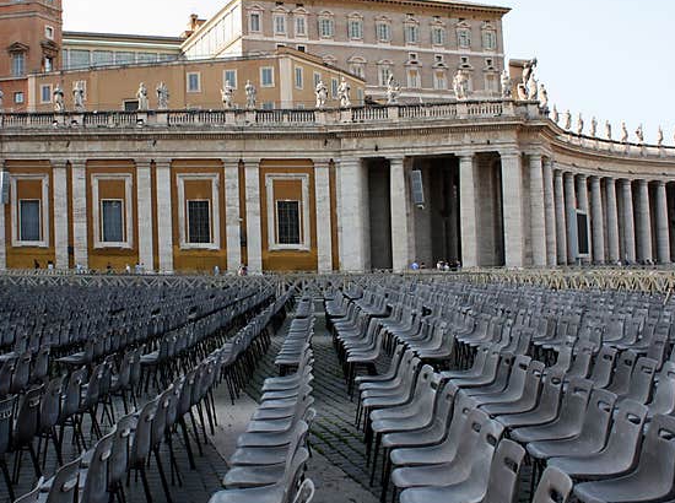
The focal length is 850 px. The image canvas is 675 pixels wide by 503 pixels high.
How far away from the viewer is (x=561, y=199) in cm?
4941

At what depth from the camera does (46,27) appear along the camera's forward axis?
5799cm

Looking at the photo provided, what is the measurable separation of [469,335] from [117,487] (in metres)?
8.67

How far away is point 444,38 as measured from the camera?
76825mm

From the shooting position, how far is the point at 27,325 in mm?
14570

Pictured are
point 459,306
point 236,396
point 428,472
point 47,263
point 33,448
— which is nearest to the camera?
point 428,472

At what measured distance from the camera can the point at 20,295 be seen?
890 inches

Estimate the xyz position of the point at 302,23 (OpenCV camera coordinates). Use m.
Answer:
(-2.91, -18.74, 70.33)

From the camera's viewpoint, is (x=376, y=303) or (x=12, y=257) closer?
(x=376, y=303)

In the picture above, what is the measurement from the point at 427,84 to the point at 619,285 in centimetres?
4744

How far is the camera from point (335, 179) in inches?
1696

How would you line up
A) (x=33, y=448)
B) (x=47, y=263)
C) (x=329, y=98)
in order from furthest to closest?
(x=329, y=98) > (x=47, y=263) > (x=33, y=448)

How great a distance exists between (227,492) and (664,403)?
378 cm

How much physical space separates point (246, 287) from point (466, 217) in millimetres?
18930

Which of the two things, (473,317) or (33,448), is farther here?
(473,317)

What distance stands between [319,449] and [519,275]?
2709 cm

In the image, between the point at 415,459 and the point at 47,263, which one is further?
the point at 47,263

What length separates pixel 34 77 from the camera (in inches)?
2154

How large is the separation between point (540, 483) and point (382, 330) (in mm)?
9689

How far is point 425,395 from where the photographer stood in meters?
7.50

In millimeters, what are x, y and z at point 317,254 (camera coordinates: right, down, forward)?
(-1032, 156, 42795)

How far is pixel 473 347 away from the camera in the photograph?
13259 millimetres

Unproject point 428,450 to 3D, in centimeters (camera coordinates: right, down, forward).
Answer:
(69, 150, 645)
